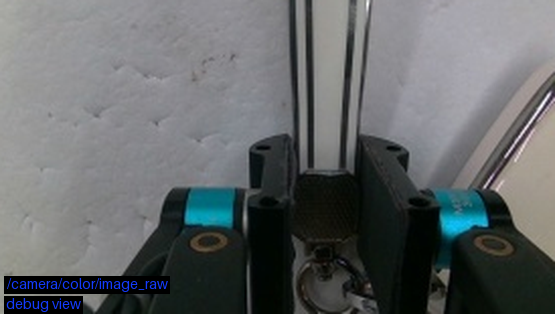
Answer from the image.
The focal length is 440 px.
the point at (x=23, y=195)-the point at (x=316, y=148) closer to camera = the point at (x=316, y=148)
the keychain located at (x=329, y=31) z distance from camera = 0.084 meters
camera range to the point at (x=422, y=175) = 0.105 meters
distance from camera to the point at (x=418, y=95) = 0.102 meters
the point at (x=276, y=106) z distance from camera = 0.103 meters
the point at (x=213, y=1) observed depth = 0.100 meters
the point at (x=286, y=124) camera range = 0.103 meters
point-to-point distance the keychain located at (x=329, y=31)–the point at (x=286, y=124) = 0.026 meters
